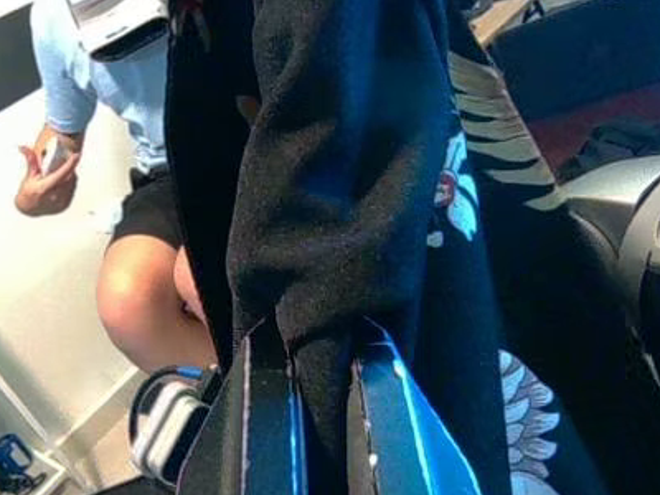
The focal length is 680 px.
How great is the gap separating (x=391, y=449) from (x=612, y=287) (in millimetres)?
220

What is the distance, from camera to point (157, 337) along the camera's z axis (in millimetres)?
902

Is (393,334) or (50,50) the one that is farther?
(50,50)

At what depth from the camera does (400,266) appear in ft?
0.309

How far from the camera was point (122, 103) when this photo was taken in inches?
40.90

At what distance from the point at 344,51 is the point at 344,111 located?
10 millimetres

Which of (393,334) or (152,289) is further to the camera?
(152,289)

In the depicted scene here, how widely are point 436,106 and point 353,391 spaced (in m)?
0.054

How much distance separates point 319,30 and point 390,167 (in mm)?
24

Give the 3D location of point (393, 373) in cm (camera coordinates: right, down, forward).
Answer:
(0.7, 1.5, 8.2)

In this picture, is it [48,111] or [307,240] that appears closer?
[307,240]

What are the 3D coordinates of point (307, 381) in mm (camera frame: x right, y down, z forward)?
(-3, 17, 85)

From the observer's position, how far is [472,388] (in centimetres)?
11.4

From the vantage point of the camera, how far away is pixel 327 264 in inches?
3.68

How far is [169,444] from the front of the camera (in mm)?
308

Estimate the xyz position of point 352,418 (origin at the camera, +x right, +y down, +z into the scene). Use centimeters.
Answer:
(0.2, 2.0, 8.0)

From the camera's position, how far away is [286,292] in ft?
0.311

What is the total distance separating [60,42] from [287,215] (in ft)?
3.406

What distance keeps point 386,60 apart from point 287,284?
0.145 feet

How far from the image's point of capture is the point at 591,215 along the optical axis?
0.299 metres

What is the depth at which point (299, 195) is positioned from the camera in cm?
10.0
